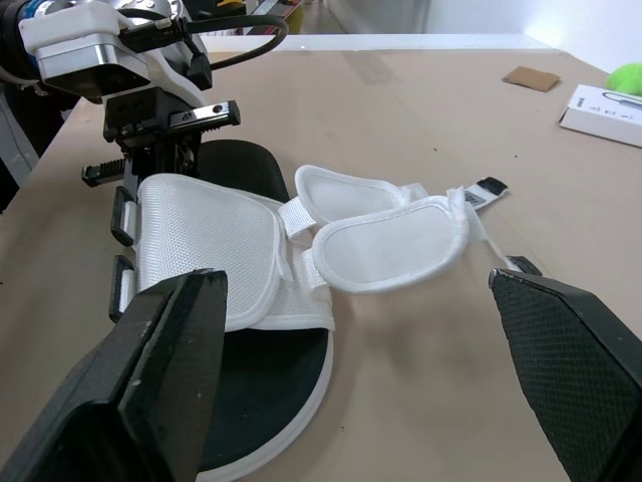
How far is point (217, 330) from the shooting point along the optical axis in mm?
88

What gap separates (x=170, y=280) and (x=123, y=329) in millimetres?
17

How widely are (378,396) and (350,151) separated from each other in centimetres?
25.4

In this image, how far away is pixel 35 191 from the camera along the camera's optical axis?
1.046 feet

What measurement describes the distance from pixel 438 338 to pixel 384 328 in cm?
3.2

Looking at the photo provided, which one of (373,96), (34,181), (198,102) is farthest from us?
(373,96)

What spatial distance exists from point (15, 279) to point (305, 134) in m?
0.28

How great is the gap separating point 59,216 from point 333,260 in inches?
9.13

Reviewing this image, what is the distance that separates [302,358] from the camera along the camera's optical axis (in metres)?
0.18

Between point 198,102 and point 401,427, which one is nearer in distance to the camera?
point 401,427

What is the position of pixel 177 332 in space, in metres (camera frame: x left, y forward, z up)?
(0.025, 0.066, -0.016)

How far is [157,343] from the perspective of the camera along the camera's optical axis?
62 mm

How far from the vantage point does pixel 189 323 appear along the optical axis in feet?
0.23

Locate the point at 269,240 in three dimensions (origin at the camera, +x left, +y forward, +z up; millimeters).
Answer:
(28, 204, 0)

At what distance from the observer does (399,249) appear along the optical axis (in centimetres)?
18.7

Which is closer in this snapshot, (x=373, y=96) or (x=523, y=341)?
(x=523, y=341)

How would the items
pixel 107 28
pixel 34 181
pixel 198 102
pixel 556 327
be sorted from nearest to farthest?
1. pixel 556 327
2. pixel 107 28
3. pixel 198 102
4. pixel 34 181

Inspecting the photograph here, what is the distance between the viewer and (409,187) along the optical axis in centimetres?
26.6

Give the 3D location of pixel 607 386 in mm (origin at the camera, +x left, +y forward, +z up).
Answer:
(-46, 62, -23)

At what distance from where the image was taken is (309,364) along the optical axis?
18.3 cm

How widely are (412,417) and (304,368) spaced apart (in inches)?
2.33

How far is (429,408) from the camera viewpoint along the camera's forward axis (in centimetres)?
19.3

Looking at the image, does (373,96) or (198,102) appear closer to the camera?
(198,102)
